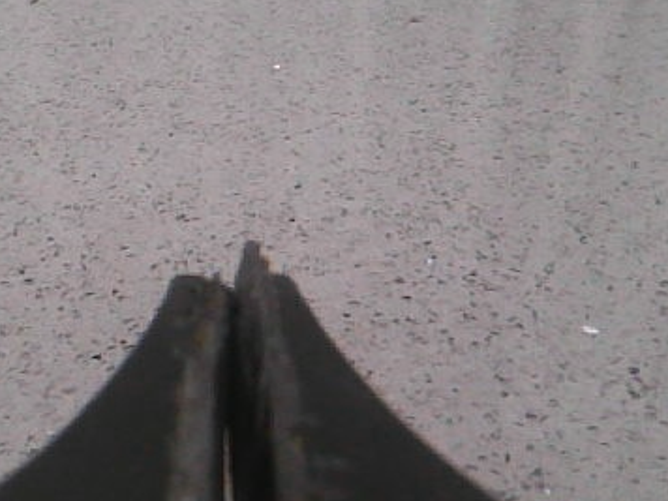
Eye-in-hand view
The camera is separated from the spot at 550,303 by 0.252 m.
From the lens, the spot at 398,389 is about 0.220 m away.
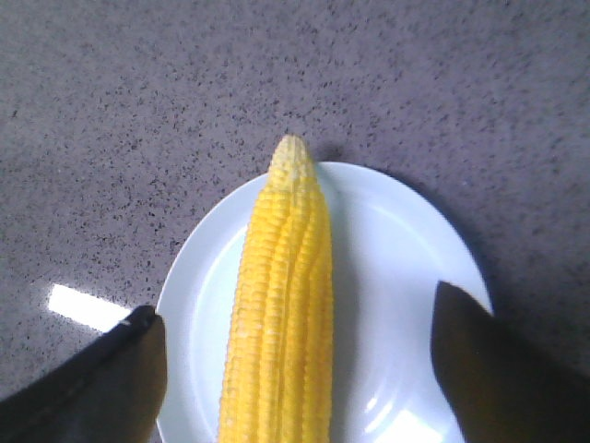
The camera is separated from the spot at 121,63 by 0.383 m.
From the lens, the spot at 59,211 is about 0.369 m away.
